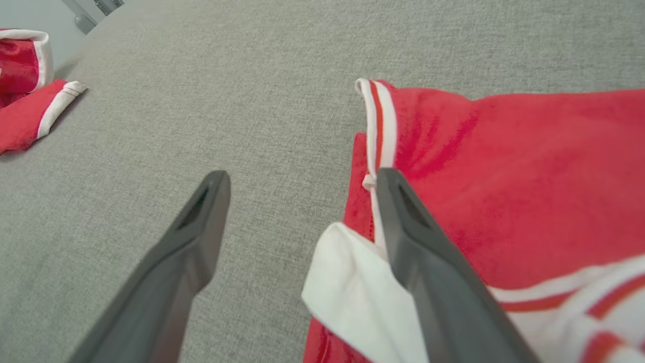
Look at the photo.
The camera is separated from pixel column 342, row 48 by 24.3cm.
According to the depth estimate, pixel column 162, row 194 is 23.8cm from the camera.
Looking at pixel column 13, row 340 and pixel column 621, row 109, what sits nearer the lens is pixel column 621, row 109.
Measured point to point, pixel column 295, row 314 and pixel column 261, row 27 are 23.0cm apart.
